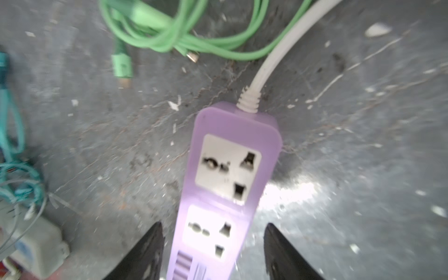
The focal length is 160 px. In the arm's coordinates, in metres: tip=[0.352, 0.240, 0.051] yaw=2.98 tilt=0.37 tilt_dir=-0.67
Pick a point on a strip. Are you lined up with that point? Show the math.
Strip: pixel (230, 169)
Where the gripper would land: (217, 217)
Error right in the picture ≈ 0.008 m
Error up in the picture ≈ 0.034 m
Picture right, in the arm's axes = (cos(yaw), sin(yaw)) = (cos(2.98), sin(2.98)) = (-0.987, 0.161)
Picture up, in the arm's axes = (-sin(yaw), cos(yaw)) = (-0.161, -0.987)
Move = error right * picture right + error up * picture up = 0.008 * (-0.987, 0.161) + 0.034 * (-0.161, -0.987) = (-0.013, -0.032) m
Goal = tip + move = (0.352, 0.240) + (-0.013, -0.032) = (0.339, 0.208) m
Length of the move = sqrt((-0.013)^2 + (-0.032)^2) = 0.035 m
Lined up (within 0.02 m)? 0.035 >= 0.02, so no
